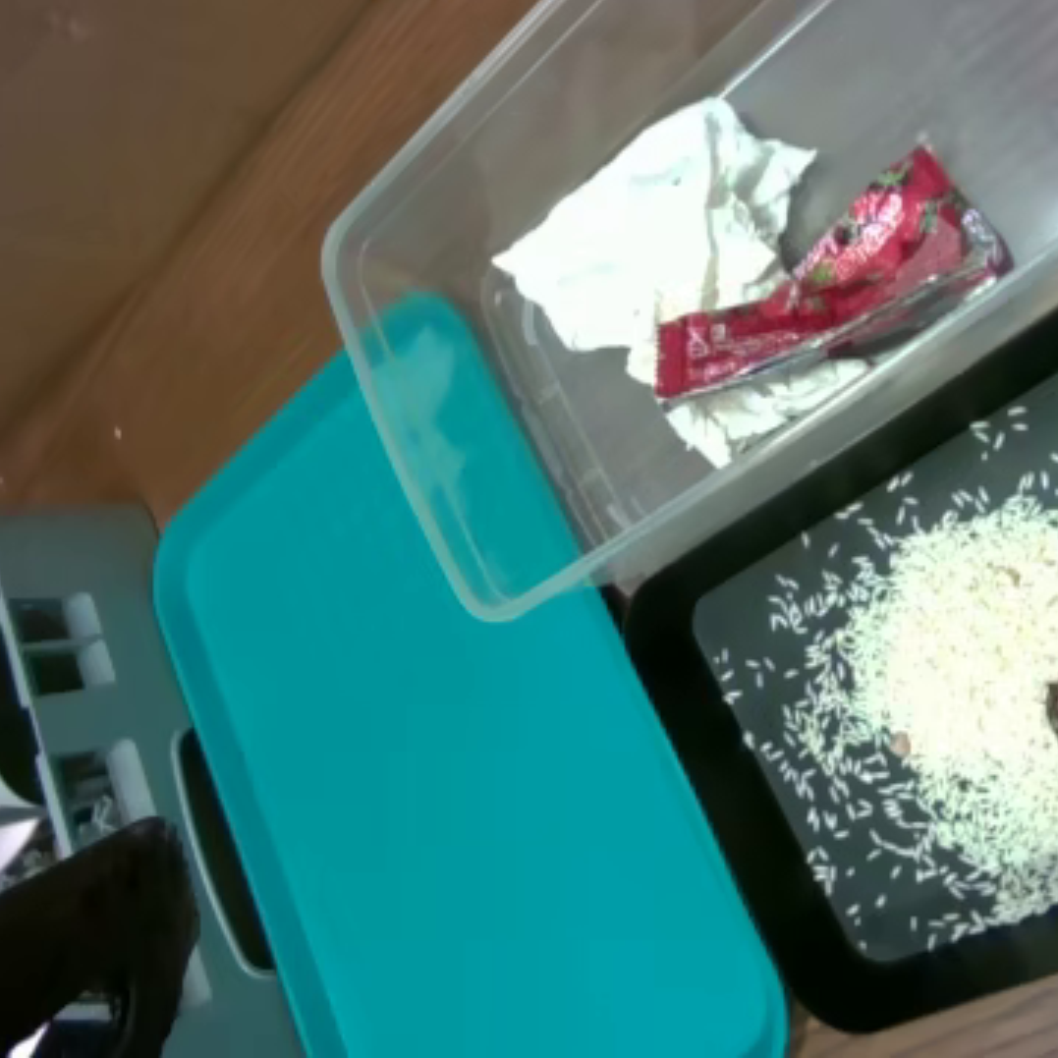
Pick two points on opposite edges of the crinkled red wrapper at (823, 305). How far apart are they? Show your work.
Physical size ≈ 11.9 cm
Edge pixels: (691, 397), (968, 206)
Apparent size = √((968 − 691)² + (397 − 206)²) = 336 px
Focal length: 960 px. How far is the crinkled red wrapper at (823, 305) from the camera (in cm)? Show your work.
Depth = focal length × physical size ÷ apparent size = 960 × 11.9 ÷ 336 = 34.0 cm
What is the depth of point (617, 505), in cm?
44.0
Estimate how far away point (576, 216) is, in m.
0.424
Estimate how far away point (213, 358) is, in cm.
60.1
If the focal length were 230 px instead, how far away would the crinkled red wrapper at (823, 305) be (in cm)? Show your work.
Depth = focal length × physical size ÷ apparent size = 230 × 11.9 ÷ 336 = 8.1 cm
